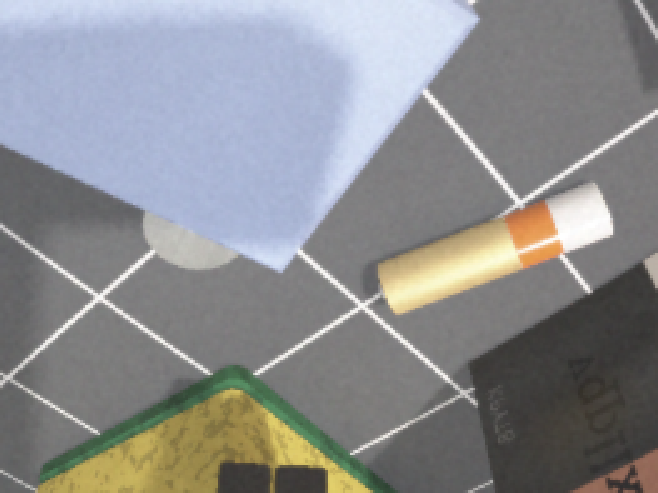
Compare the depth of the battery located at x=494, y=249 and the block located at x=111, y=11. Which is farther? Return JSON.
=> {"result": "battery"}
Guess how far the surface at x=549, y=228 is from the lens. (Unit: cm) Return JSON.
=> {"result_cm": 12.6}
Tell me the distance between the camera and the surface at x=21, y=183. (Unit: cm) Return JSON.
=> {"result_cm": 12.7}
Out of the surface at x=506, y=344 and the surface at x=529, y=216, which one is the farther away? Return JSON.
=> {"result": "surface at x=506, y=344"}
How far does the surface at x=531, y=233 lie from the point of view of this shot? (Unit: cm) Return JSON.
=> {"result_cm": 12.7}
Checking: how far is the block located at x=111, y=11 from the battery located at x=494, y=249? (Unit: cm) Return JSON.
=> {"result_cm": 8.0}
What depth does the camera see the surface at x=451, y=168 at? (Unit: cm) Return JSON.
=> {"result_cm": 12.9}
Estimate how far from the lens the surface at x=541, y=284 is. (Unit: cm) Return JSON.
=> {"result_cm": 14.7}
